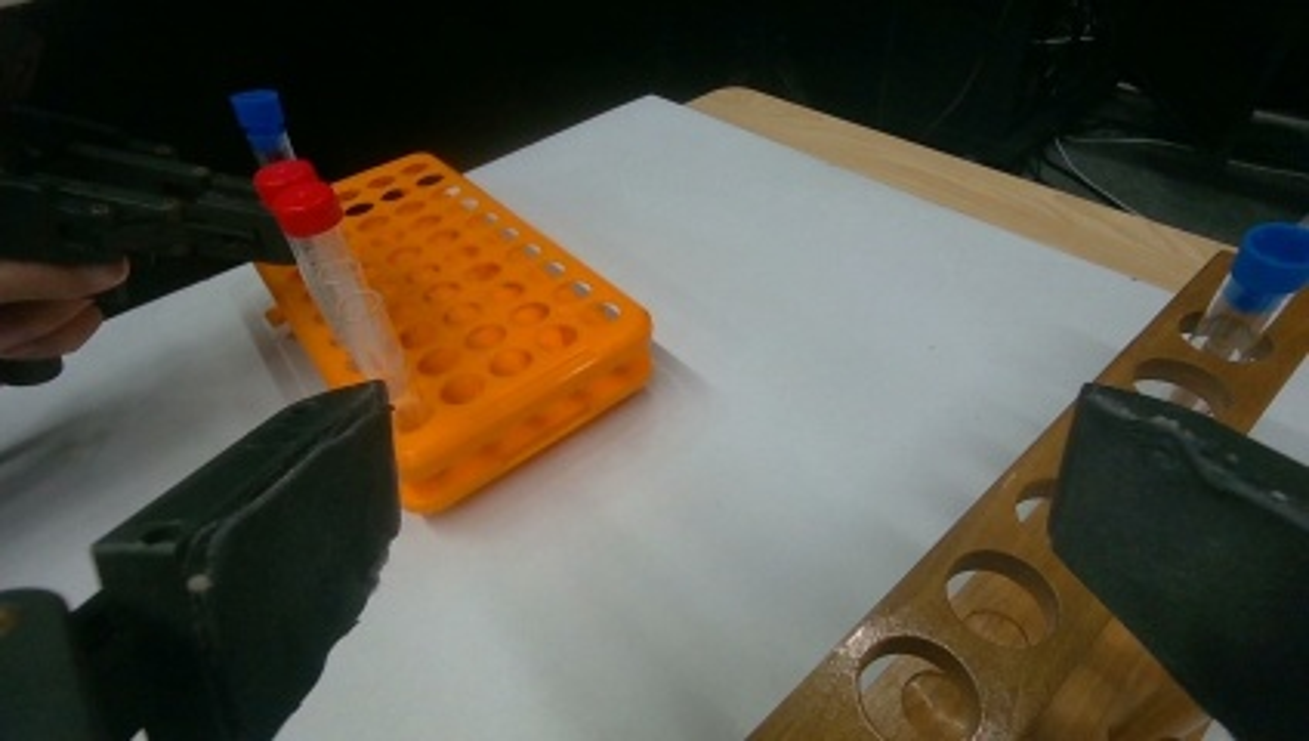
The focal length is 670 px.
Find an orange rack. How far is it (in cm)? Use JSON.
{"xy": [520, 331], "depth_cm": 28.7}
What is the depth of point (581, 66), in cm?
121.9
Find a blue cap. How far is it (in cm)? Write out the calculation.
Location: (1270, 267)
Edges: (1270, 223), (1270, 301)
Size in the image = 301 - 223 = 78 px
True size ~ 2.0 cm
Distance = focal length * true size / size in the image = 670 * 2.0 / 78 = 17.2 cm
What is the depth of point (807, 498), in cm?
27.0
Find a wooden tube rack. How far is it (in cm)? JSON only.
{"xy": [989, 656], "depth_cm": 13.7}
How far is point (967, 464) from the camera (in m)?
0.273
